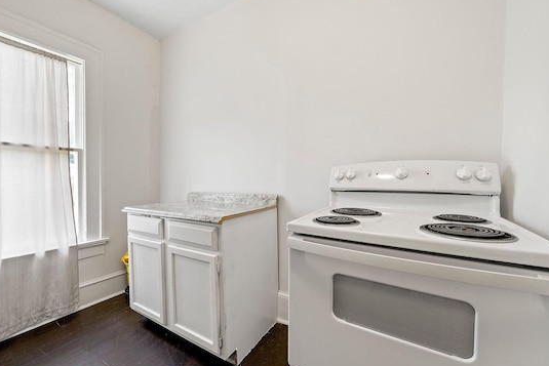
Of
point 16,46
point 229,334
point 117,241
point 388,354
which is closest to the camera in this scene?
point 388,354

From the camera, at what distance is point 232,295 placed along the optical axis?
1.22 metres

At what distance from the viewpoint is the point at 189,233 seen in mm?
1273

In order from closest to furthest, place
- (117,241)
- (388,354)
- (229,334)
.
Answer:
(388,354) → (229,334) → (117,241)

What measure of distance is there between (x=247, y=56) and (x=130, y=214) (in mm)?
1472

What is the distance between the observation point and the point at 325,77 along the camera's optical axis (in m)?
1.53

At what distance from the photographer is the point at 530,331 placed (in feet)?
1.72

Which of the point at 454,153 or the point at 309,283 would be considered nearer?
the point at 309,283

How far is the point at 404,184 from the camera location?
114 centimetres

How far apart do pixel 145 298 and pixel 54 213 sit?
0.92 m

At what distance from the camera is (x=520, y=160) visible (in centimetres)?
95

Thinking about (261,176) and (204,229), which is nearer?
(204,229)

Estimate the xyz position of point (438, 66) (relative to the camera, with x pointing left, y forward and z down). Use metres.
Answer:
(-0.85, 1.24, -0.61)

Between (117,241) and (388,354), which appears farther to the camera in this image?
(117,241)

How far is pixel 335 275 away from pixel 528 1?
4.17 ft

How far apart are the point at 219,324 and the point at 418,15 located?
1963mm

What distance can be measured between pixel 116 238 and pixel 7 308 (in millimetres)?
756

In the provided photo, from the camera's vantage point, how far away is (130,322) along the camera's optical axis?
1595 mm

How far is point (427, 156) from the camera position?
1259mm

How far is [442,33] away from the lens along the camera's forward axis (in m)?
1.24

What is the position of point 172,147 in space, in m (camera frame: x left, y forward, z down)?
(1.03, 2.28, -0.36)

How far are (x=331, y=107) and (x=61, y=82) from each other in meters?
1.98

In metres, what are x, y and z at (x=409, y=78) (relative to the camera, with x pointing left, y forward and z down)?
(-0.74, 1.31, -0.57)
